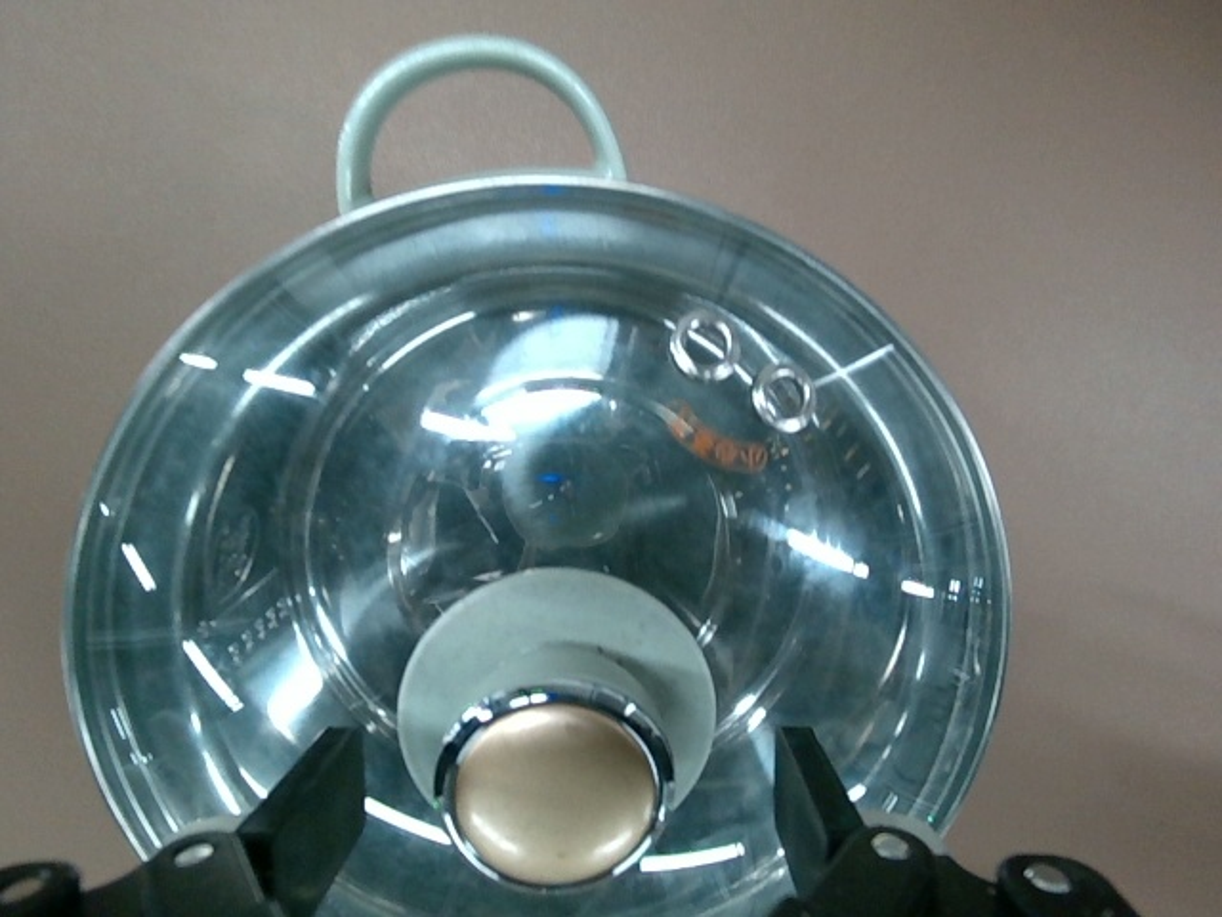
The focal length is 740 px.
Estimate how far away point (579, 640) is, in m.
0.15
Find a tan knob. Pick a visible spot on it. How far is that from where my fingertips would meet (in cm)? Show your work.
Where the fingertips would meet: at (570, 746), depth ≈ 16.4 cm
Tan knob: at (554, 788), depth ≈ 13.3 cm
Ahead = object depth - fingertip depth = 13.3 - 16.4 = -3.1 cm
Right of the fingertips ≈ -0.1 cm
Down from the fingertips ≈ -0.4 cm
Distance = √(ahead² + right² + down²) = √((-3.1)² + (-0.1)² + (-0.4)²) = 3.1 cm
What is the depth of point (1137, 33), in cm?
28.9
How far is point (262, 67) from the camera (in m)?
0.27
